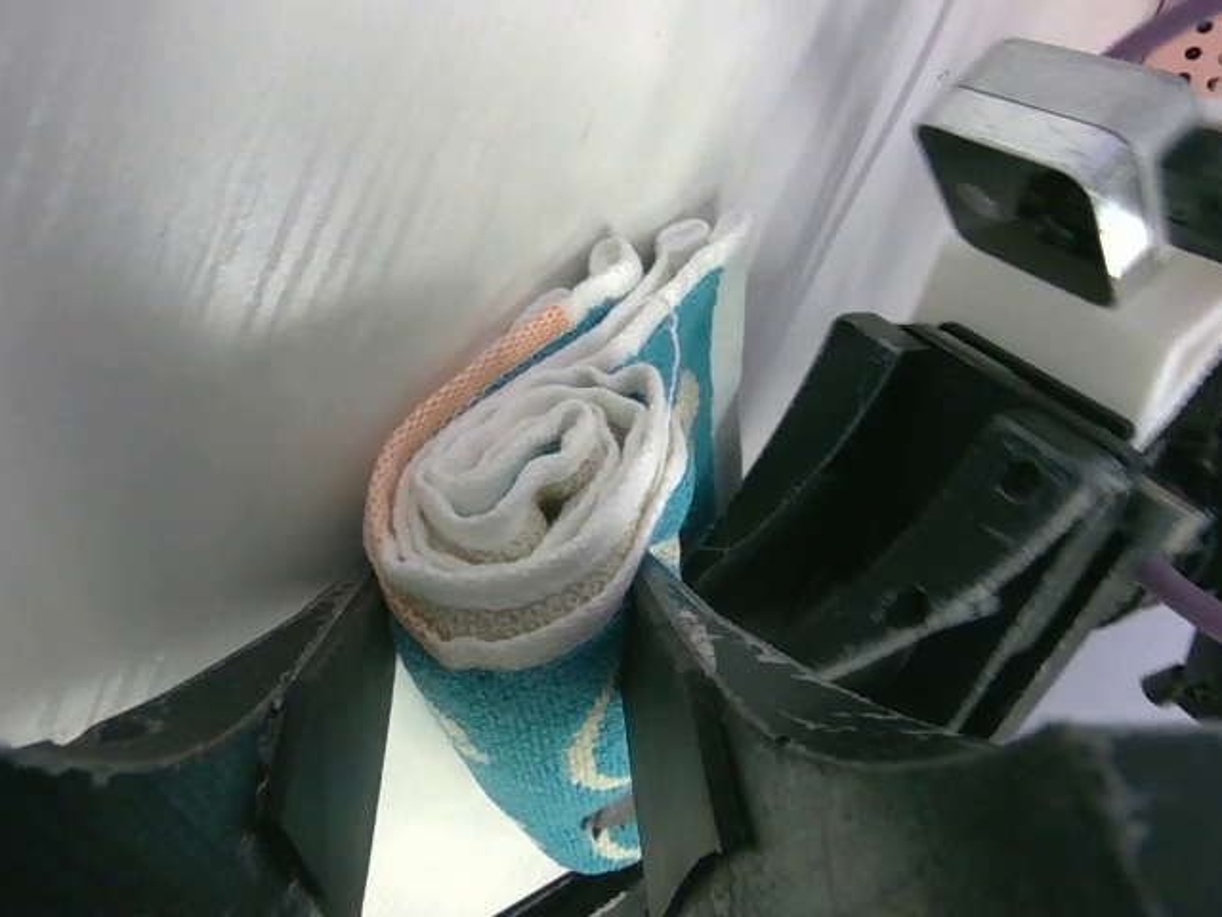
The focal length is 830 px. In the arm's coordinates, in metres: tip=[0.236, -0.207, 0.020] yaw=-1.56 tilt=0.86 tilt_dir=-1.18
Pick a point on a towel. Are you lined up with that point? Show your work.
Towel: pixel (543, 478)
Where the gripper would land if lowered straight down: (437, 523)
Offset right in the image ≈ -0.004 m
Offset up in the image ≈ 0.026 m
Image right, in the arm's axes = (cos(yaw), sin(yaw)) = (cos(-1.56), sin(-1.56)) = (0.011, -1.000)
Image up, in the arm's axes = (-sin(yaw), cos(yaw)) = (1.000, 0.011)
Move = offset right × image right + offset up × image up = -0.004 × (0.011, -1.000) + 0.026 × (1.000, 0.011) = (0.026, 0.004) m
Goal = tip + move = (0.236, -0.207) + (0.026, 0.004) = (0.262, -0.203) m
Length of the move = √(0.026² + 0.004²) = 0.026 m
Lined up (within 0.02 m)? 0.026 ≥ 0.02, so no
